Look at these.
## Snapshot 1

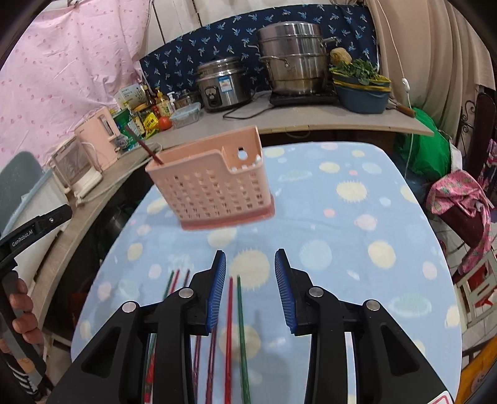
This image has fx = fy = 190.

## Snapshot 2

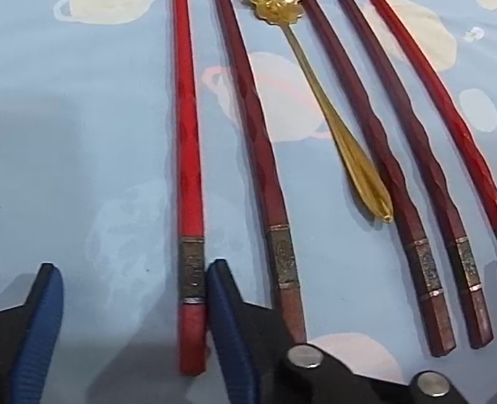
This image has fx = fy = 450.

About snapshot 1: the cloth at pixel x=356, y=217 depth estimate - 11.3 inches.
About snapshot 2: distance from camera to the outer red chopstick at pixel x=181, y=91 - 6.1 inches.
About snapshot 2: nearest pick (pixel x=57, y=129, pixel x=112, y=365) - Pixel x=112, y=365.
